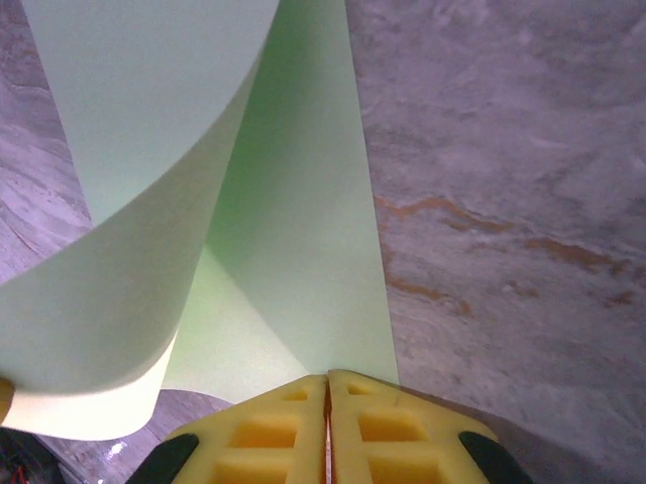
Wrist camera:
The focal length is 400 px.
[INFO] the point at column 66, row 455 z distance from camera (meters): 0.297
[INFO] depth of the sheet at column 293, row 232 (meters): 0.084
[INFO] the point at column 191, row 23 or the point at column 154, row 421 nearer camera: point at column 191, row 23
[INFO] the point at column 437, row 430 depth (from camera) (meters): 0.065
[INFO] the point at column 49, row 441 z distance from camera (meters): 0.313
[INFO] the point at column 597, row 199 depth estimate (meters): 0.052
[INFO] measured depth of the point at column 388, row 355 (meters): 0.081
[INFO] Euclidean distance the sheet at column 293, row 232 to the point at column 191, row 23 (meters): 0.048
